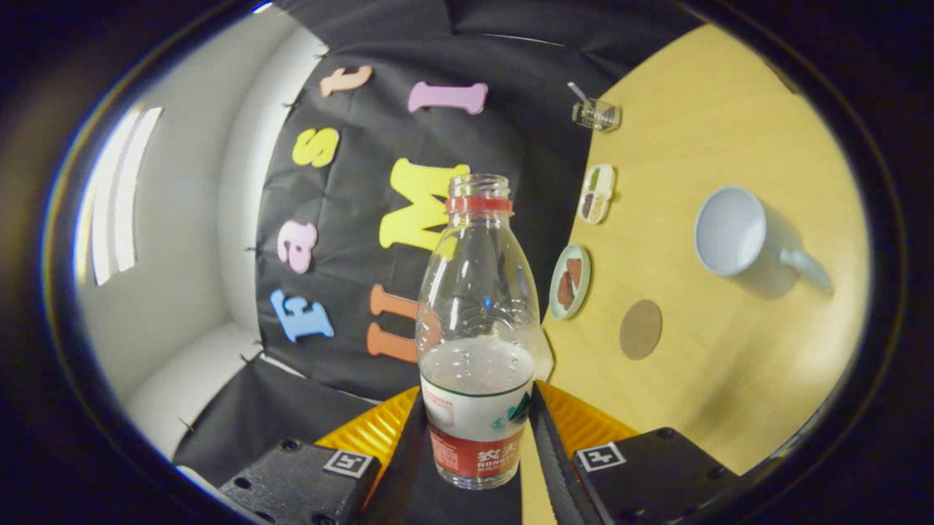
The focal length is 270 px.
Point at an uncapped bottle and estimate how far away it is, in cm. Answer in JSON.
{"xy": [477, 336], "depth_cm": 10.4}
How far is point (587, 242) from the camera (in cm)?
64.9
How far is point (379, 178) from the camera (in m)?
0.899
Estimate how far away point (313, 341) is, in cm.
111.7
